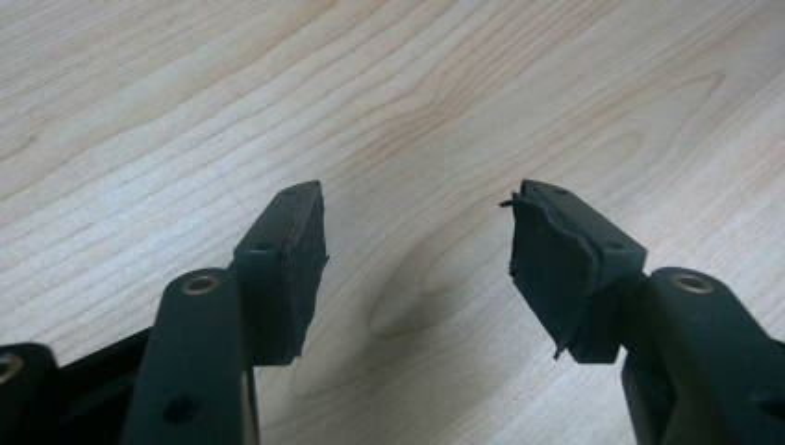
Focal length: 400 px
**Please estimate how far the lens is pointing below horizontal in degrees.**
72 deg

